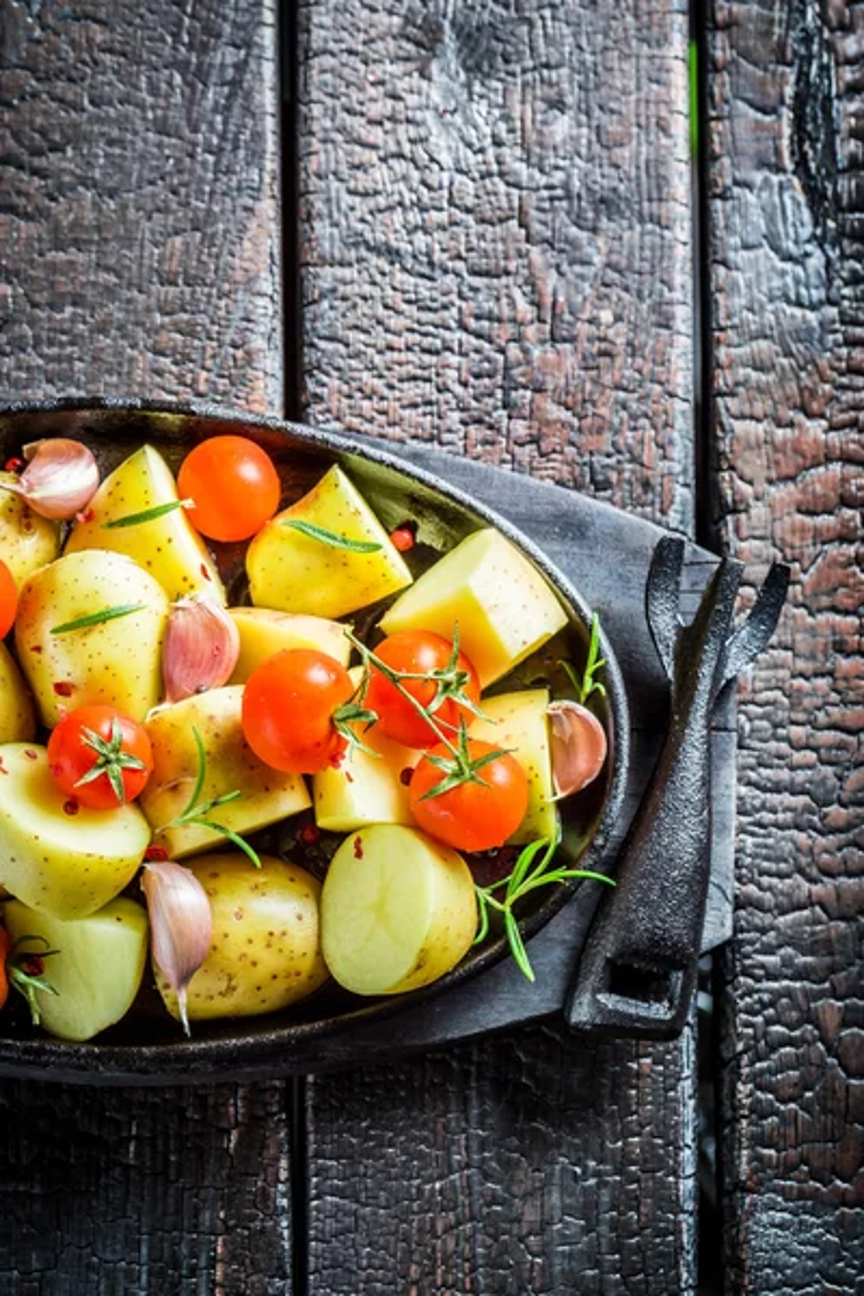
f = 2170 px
> Are the camera and the cherry tomato at (297, 709) separated by more than 0.4 m? Format: JSON
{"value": true}
> how about the garlic clove at (178, 925), is it farther than 1 m from the camera
Format: JSON
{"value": false}
> What's the camera's distance to the potato slice at (482, 603) (m)? Format: JSON
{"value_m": 0.544}
